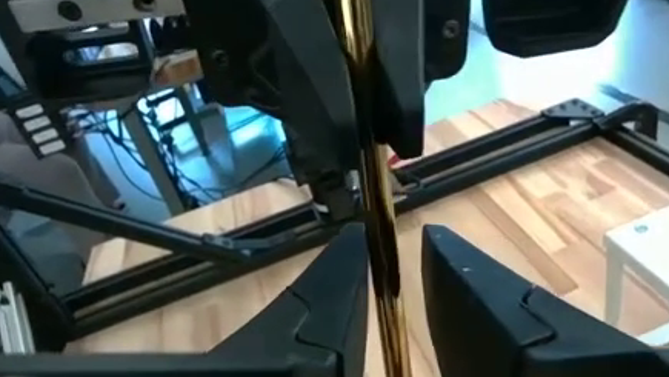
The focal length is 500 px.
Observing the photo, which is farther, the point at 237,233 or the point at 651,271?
the point at 237,233

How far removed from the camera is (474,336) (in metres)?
0.076

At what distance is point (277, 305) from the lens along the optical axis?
0.234ft

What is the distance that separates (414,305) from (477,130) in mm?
333

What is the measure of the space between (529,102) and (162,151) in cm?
127.2

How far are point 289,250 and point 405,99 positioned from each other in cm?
53.7

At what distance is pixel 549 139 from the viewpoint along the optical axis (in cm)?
65.4

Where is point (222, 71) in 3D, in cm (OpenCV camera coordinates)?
(-3.2, -3.3, 14.3)

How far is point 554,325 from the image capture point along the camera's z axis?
64 mm

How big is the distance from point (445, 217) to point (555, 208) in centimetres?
12.9

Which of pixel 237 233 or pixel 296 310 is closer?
pixel 296 310

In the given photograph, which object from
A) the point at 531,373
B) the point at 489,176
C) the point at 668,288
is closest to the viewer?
the point at 531,373

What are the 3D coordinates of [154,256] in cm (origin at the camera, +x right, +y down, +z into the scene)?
(-24.0, 9.0, 68.5)

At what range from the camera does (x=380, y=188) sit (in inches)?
4.35

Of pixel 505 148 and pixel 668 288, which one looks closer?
pixel 668 288

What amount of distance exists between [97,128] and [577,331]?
185.6 cm

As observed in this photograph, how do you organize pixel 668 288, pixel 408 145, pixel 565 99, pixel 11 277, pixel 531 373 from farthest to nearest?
pixel 565 99 > pixel 11 277 > pixel 668 288 > pixel 408 145 > pixel 531 373

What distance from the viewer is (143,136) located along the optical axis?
160.4 cm

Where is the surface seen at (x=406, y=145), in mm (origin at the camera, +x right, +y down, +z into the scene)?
(16, -10, 110)

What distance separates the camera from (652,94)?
2.162m

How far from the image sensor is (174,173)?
171.3 centimetres

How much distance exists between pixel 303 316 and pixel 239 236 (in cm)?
60.4

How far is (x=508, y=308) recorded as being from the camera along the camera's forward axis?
0.069 metres
